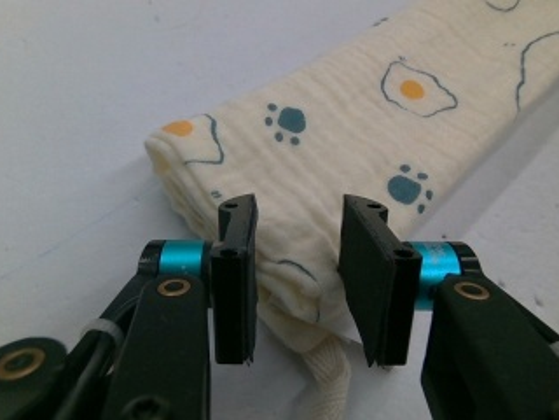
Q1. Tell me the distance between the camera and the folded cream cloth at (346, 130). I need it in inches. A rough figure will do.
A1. 5 inches

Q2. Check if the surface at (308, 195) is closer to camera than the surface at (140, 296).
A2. No

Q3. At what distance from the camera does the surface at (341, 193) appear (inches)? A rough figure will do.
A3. 4 inches

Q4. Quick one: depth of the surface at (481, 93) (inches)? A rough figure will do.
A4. 6 inches

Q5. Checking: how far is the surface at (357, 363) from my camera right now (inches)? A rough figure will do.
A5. 5 inches

